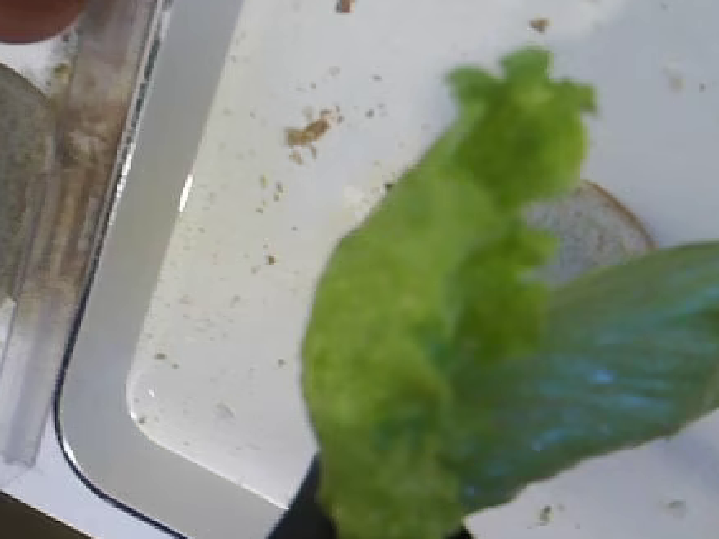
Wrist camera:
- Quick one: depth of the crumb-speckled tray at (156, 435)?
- roughly 10.8 in
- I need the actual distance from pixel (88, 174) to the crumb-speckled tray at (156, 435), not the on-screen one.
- roughly 3.5 in
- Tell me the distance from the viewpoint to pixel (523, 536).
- roughly 9.7 in
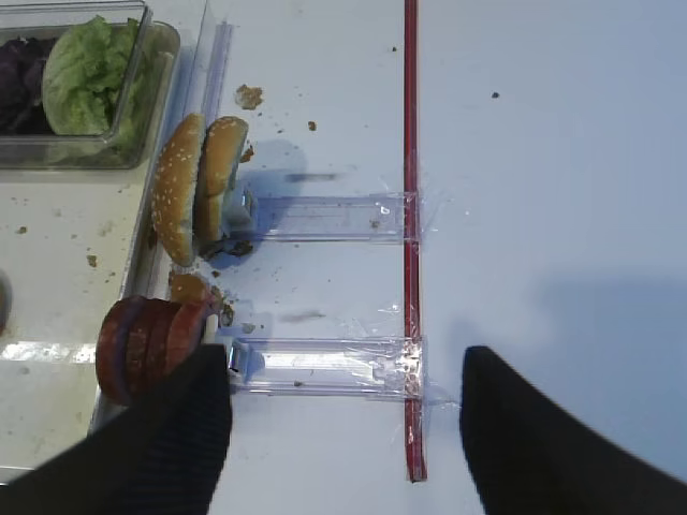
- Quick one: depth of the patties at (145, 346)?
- roughly 11.7 in
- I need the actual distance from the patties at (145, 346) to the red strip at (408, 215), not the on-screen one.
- roughly 7.7 in
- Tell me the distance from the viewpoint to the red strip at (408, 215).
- roughly 15.0 in
